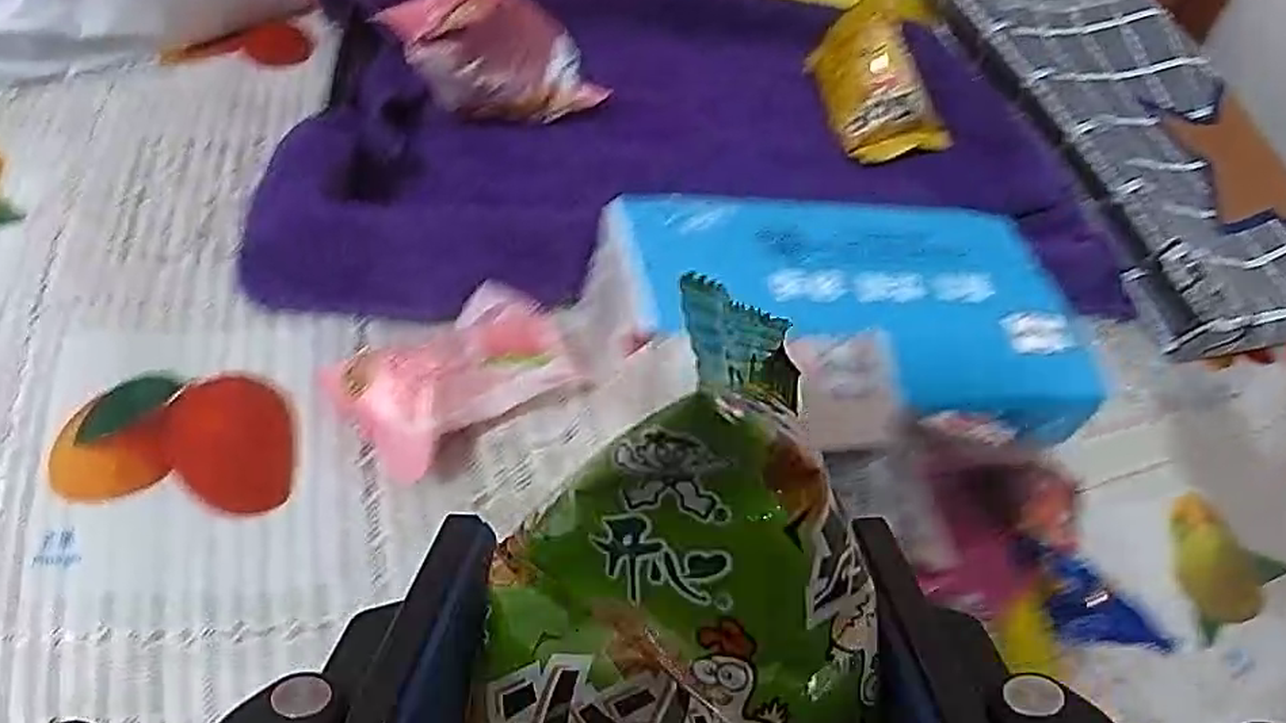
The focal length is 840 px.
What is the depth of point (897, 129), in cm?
40.2
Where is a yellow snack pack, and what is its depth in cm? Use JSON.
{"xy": [870, 83], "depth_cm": 39.4}
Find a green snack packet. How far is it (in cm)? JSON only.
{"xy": [675, 700], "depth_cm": 8.5}
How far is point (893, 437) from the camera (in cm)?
18.8
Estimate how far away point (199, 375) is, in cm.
23.6
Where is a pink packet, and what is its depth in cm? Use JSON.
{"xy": [502, 352], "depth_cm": 23.7}
